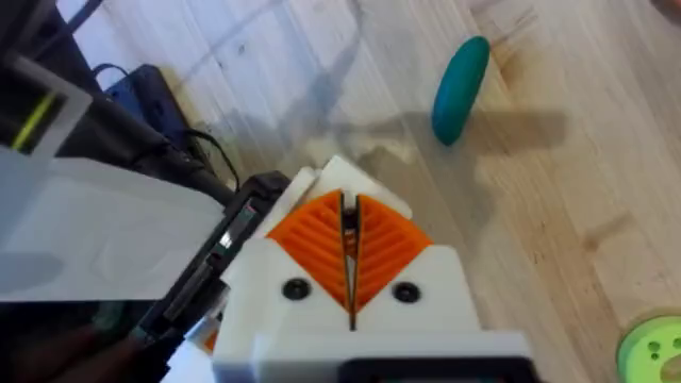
width of the teal vegetable located at 460,90?
Answer: 3.2 cm
Along the viewing direction, how far away is the teal vegetable located at 460,90?
Answer: 31.8 cm
Give me the longest visible dimension of the teal vegetable located at 460,90.
Answer: 9.1 cm
Distance of the teal vegetable located at 460,90 relative to the flat green disc located at 651,346?
Answer: 27.8 cm
